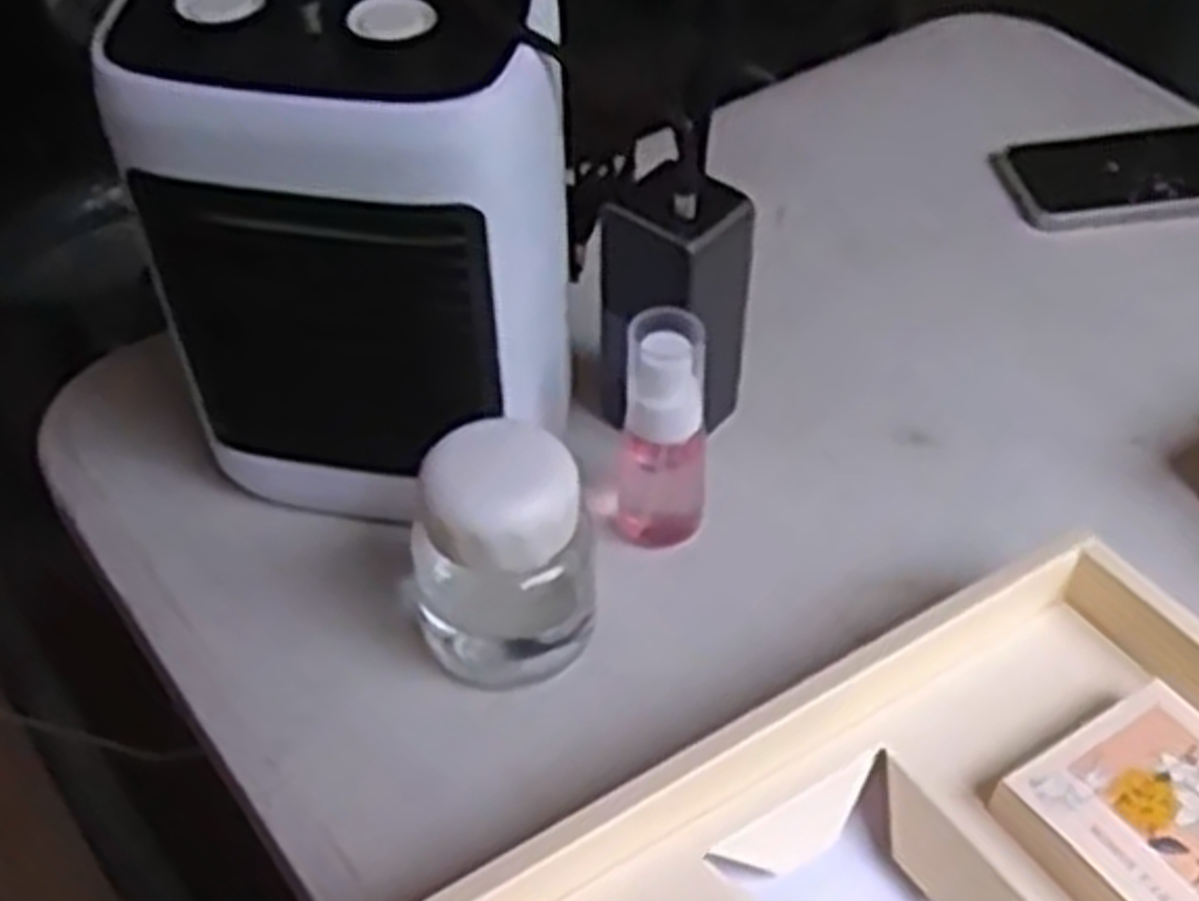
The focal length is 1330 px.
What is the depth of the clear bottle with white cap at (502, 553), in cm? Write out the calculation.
Edges: (502, 418), (502, 689)
Actual span ≈ 11.1 cm
Span in pixels = 689 − 418 = 271 px
Depth = focal length × actual span / span in pixels = 1330 × 11.1 / 271 = 54.5 cm
